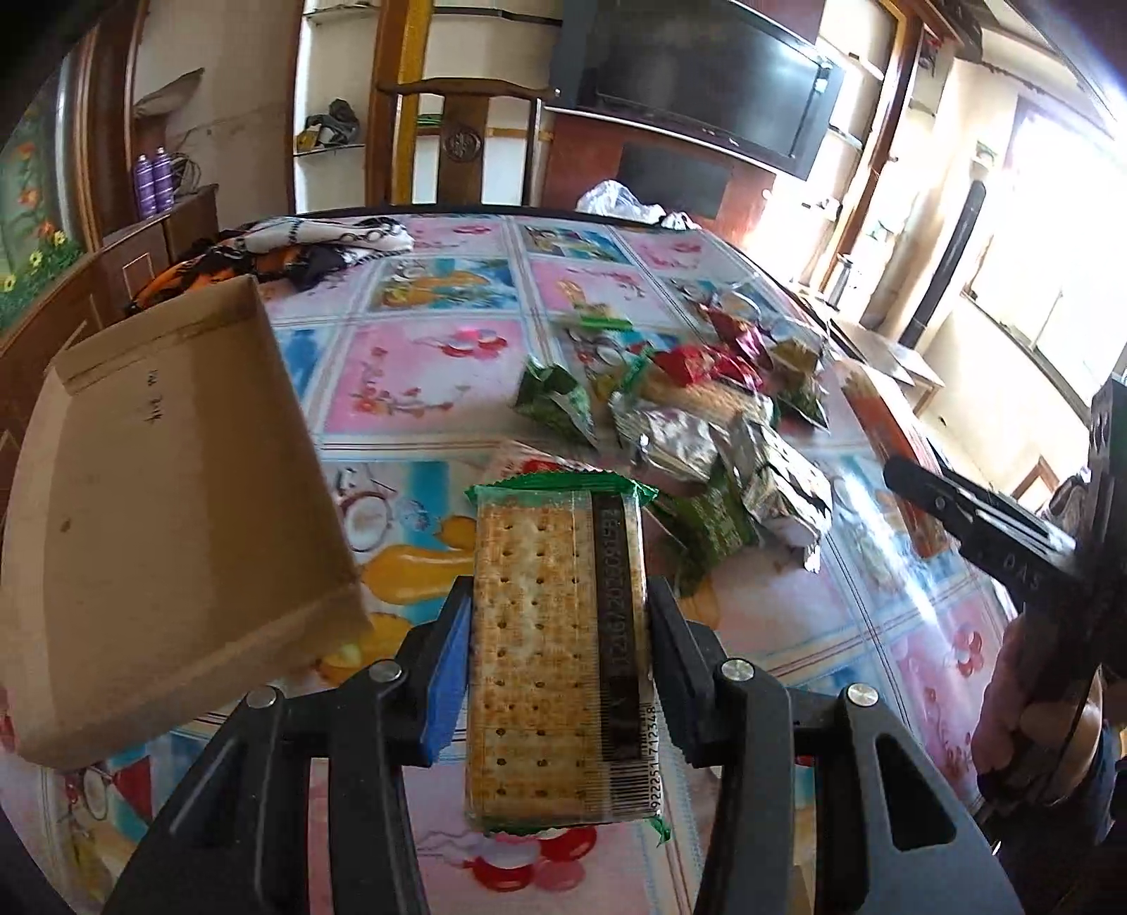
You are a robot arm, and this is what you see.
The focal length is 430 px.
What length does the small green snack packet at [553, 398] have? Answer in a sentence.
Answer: I'd guess 1.7 inches.
